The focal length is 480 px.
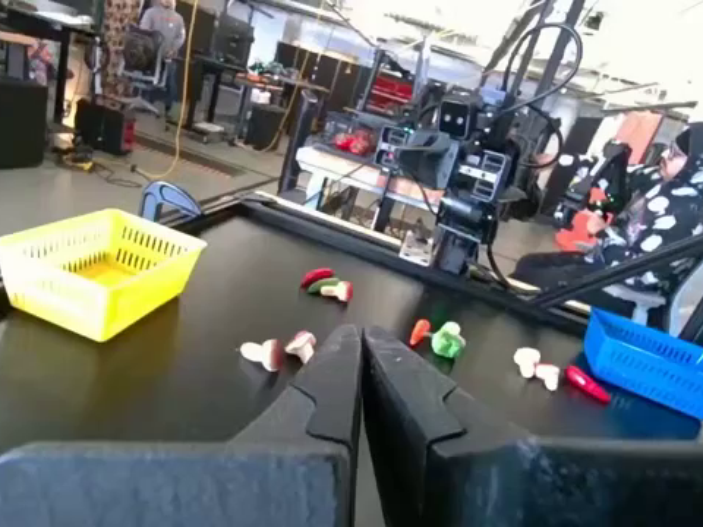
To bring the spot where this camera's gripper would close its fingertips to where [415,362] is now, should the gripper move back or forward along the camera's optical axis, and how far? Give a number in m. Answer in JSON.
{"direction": "back", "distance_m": 0.025}

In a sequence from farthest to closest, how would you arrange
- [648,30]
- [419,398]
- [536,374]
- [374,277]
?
[648,30] → [374,277] → [536,374] → [419,398]

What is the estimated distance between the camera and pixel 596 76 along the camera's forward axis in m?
3.770

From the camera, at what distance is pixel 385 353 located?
0.089m

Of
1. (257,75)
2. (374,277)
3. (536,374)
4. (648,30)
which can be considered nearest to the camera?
(536,374)

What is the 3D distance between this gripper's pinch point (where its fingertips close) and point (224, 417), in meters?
0.241

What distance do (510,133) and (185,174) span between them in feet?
11.933

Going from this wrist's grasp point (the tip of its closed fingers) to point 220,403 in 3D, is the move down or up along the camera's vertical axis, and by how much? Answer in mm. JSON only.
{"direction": "down", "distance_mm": 79}

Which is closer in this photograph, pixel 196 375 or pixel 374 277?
pixel 196 375

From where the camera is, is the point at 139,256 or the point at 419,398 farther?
the point at 139,256

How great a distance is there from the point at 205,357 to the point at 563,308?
58.5cm

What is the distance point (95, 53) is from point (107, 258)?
14.306 feet

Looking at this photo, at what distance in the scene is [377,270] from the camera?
2.316 ft

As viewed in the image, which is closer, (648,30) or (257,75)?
(648,30)

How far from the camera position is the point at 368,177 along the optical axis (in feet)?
5.819

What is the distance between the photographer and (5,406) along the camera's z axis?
262 mm

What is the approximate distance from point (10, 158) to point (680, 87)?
15.189ft

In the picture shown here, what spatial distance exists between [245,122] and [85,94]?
147.9 cm

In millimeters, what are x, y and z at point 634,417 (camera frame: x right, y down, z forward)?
(298, 163, 515)

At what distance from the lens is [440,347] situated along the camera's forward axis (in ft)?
1.679

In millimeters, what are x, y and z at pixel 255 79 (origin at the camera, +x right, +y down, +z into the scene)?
(-938, -1787, 4564)

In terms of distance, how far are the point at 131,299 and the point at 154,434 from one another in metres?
0.124

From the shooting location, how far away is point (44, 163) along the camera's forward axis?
3.244m

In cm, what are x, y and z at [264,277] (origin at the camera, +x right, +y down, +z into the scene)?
(-10.6, 1.7, 56.6)

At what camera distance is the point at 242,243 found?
648mm

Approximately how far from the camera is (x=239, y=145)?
16.306 ft

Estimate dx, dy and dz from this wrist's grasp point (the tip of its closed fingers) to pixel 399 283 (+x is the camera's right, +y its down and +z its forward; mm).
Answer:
(63, 8, 571)
